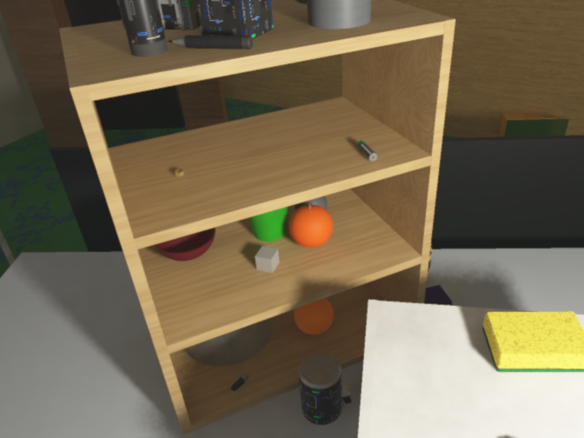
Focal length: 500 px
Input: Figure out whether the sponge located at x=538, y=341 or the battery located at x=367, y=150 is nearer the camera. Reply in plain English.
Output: From the camera's viewpoint, the closer of the battery located at x=367, y=150 and the sponge located at x=538, y=341 is the sponge.
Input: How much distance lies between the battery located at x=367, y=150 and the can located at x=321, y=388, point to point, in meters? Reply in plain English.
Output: The distance of the battery located at x=367, y=150 from the can located at x=321, y=388 is about 0.397 m.
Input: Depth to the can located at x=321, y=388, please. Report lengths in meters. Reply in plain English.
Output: Relative to the camera, the can located at x=321, y=388 sits at a depth of 0.826 m.
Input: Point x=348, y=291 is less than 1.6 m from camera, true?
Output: yep
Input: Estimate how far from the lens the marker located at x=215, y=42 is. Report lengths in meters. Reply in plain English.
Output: From the viewpoint of this photo, the marker located at x=215, y=42 is 0.619 m away.
